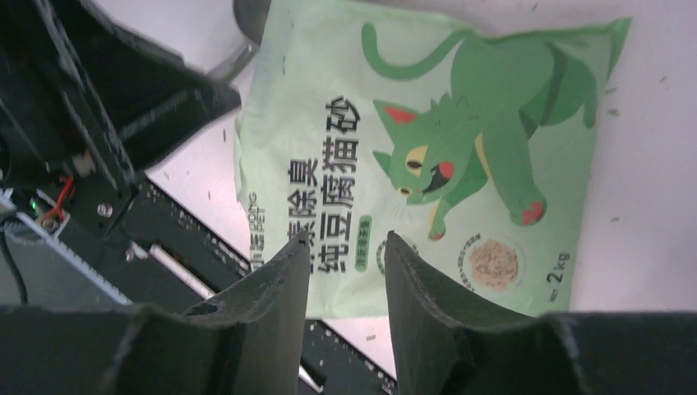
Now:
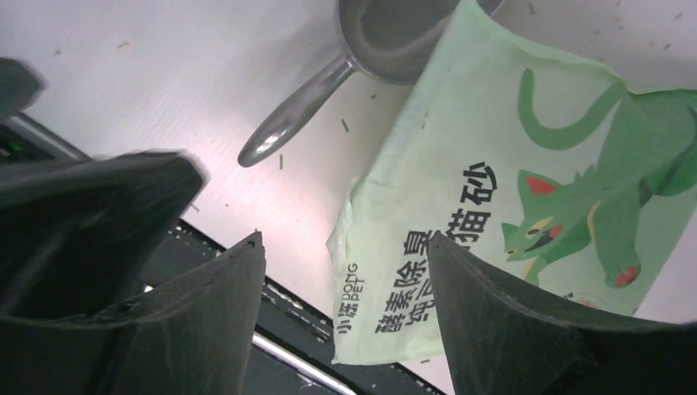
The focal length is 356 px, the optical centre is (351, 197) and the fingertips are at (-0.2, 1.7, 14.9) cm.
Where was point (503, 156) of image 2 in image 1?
[358, 90]
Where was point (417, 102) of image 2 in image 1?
[267, 46]
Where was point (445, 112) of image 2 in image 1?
[299, 57]
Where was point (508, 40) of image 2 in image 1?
[339, 2]
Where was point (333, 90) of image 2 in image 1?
[240, 69]
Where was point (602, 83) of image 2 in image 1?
[445, 30]
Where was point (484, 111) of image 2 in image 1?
[332, 54]
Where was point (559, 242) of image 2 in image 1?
[457, 183]
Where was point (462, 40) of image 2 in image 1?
[293, 0]
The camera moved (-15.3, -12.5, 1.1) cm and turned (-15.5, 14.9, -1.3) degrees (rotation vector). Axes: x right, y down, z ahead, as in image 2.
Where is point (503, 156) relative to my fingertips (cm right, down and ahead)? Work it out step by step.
In image 1: (358, 90)
Lens distortion: small
Without the rotation = (358, 90) rotated by (15.5, -14.9, 1.3) degrees = (262, -34)
Shift in x = 262 − 503 = -241 px
Pixels from centre = 262 − 351 = -89 px
Depth = (focal length × move right − pixels from centre × move ahead) ÷ shift = (356 × (-15.3) − (-89) × 1.1) ÷ (-241) = (-5446.8 − (-97.9)) ÷ (-241) = -5348.9 ÷ (-241) = 22.2 cm
Right of the camera = (x − centre x) × depth ÷ focal length = (503 − 351) × 22.2 ÷ 356 = 9.5 cm
Down from the camera = (y − centre y) × depth ÷ focal length = (156 − 197) × 22.2 ÷ 356 = -2.6 cm
Offset = (right, down, depth) − fingertips = (9.5, -2.6, 22.2) − (-0.2, 1.7, 14.9) = (9.7, -4.3, 7.3) cm
Would the fingertips close on that exact spot? no
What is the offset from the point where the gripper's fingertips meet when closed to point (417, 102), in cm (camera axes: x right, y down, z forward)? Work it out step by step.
In image 1: (267, 46)
Lens distortion: small
Without the rotation = (267, 46) rotated by (15.5, -14.9, 1.3) degrees = (138, -119)
Shift in x = 138 − 417 = -279 px
Pixels from centre = 138 − 351 = -213 px
Depth = (focal length × move right − pixels from centre × move ahead) ÷ shift = (356 × (-15.3) − (-213) × 1.1) ÷ (-279) = (-5446.8 − (-234.3)) ÷ (-279) = -5212.5 ÷ (-279) = 18.7 cm
Right of the camera = (x − centre x) × depth ÷ focal length = (417 − 351) × 18.7 ÷ 356 = 3.5 cm
Down from the camera = (y − centre y) × depth ÷ focal length = (102 − 197) × 18.7 ÷ 356 = -5.0 cm
Offset = (right, down, depth) − fingertips = (3.5, -5.0, 18.7) − (-0.2, 1.7, 14.9) = (3.7, -6.7, 3.8) cm
Would the fingertips close on that exact spot? no
